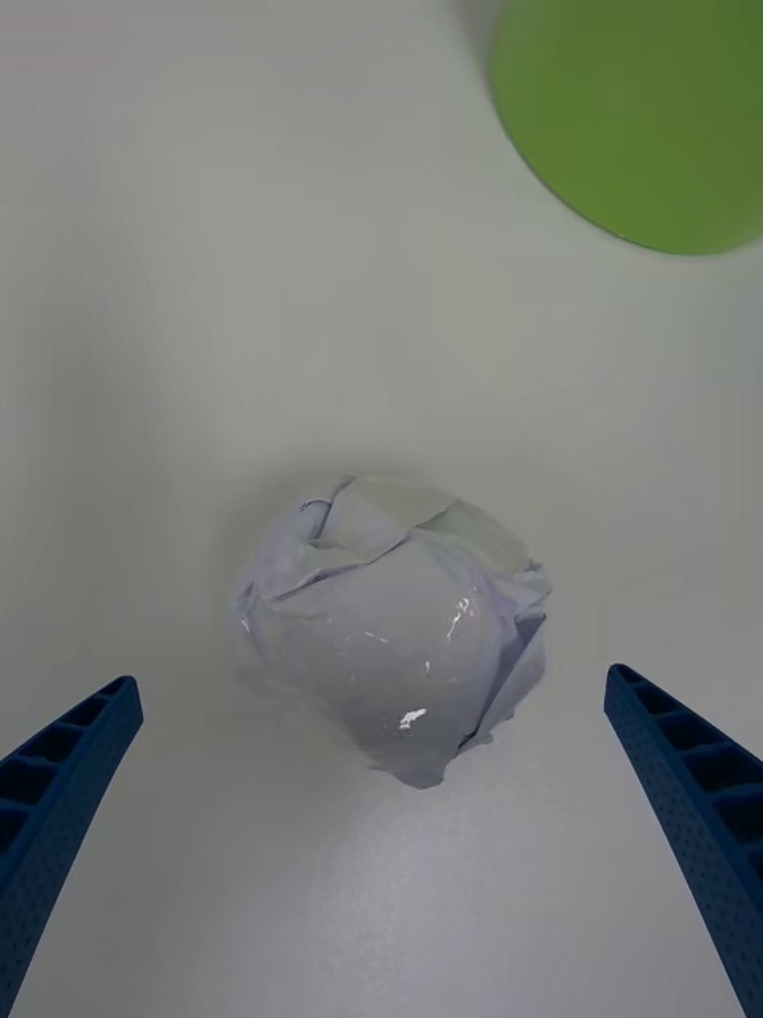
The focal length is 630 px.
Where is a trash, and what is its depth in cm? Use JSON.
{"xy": [414, 627], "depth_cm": 13.1}
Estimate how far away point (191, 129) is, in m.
0.23
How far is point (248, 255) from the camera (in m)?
0.22
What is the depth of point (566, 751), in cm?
18.7
